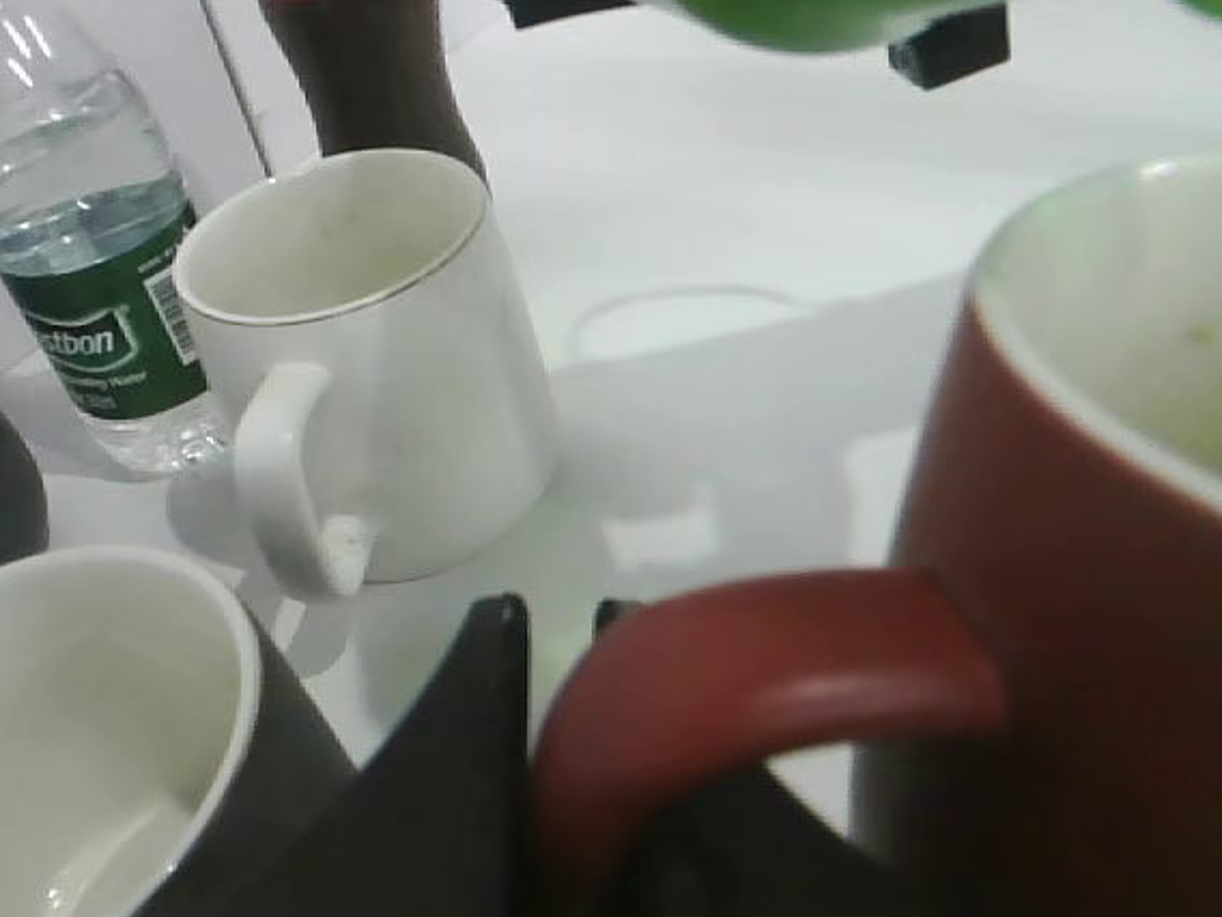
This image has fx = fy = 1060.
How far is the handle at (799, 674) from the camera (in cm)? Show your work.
Real size ≈ 3.2 cm
Edges: (535, 783), (955, 610)
Apparent size = √((955 − 535)² + (783 − 610)²) = 454 px
Depth = focal length × real size / apparent size = 1060 × 3.2 / 454 = 7.5 cm
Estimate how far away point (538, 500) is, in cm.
29.8
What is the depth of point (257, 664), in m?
0.161
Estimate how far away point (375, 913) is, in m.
0.063
